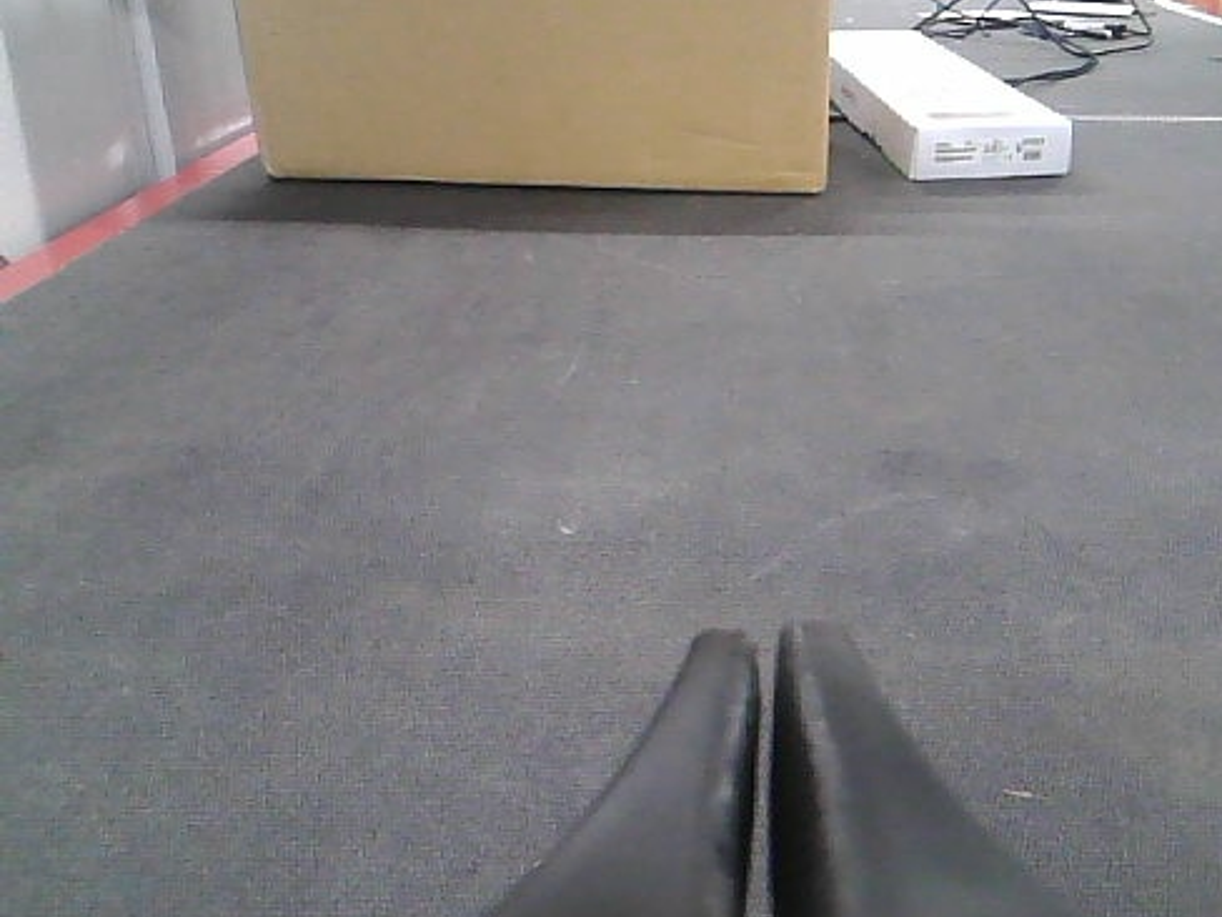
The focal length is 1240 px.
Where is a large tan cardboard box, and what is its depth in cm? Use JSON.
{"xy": [492, 18], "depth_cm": 82.6}
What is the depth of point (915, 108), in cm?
119.6
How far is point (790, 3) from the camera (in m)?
1.010
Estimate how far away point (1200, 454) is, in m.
0.570
